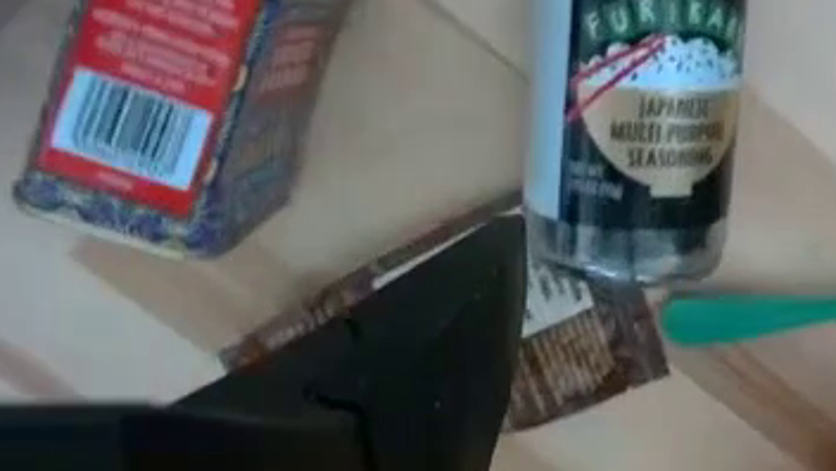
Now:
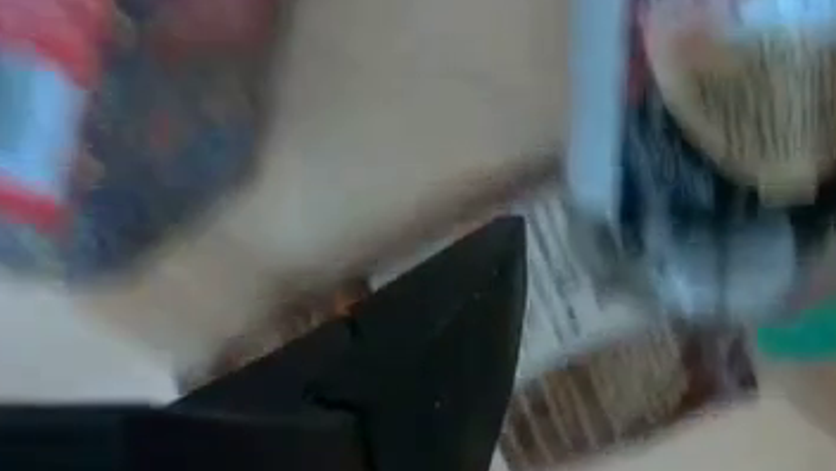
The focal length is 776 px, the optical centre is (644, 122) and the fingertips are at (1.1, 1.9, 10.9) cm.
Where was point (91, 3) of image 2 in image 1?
[227, 64]
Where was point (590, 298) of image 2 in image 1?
[538, 289]
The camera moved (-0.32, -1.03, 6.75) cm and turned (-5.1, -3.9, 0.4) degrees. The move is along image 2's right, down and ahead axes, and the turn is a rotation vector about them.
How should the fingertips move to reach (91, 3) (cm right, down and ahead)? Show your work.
Match in image 1: (227, 64)
Lens distortion: small
With the camera's turn undone = (227, 64) rotated by (5.1, 3.9, -0.4) degrees = (288, 0)
Shift in x = 288 - 91 = 197 px
Pixels from centre = 288 - 644 = -356 px
Depth = (focal length * move right - pixels from centre * move ahead) / shift = (776 * (-0.32) - (-356) * 6.75) / 197 = (-248.32 - (-2403)) / 197 = 2154.68 / 197 = 10.9 cm
Right of the camera = (x - centre x) * depth / focal length = (91 - 644) * 10.9 / 776 = -7.8 cm
Down from the camera = (y - centre y) * depth / focal length = (3 - 122) * 10.9 / 776 = -1.7 cm
Offset = (right, down, depth) - fingertips = (-7.8, -1.7, 10.9) - (1.1, 1.9, 10.9) = (-8.9, -3.6, 0.0) cm
Between the fingers? no
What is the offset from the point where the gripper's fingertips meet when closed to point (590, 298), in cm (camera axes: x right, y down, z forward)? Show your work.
Match in image 1: (538, 289)
Lens distortion: small
With the camera's turn undone = (538, 289) rotated by (5.1, 3.9, -0.4) degrees = (594, 218)
Shift in y = 218 - 298 = -80 px
Pixels from centre = 218 - 122 = 96 px
Depth = (focal length * move down - pixels from centre * move ahead) / shift = (776 * (-1.03) - 96 * 6.75) / (-80) = (-799.28 - 648) / (-80) = -1447.28 / (-80) = 18.1 cm
Right of the camera = (x - centre x) * depth / focal length = (590 - 644) * 18.1 / 776 = -1.3 cm
Down from the camera = (y - centre y) * depth / focal length = (298 - 122) * 18.1 / 776 = 4.1 cm
Offset = (right, down, depth) - fingertips = (-1.3, 4.1, 18.1) - (1.1, 1.9, 10.9) = (-2.4, 2.2, 7.2) cm
Between the fingers? no
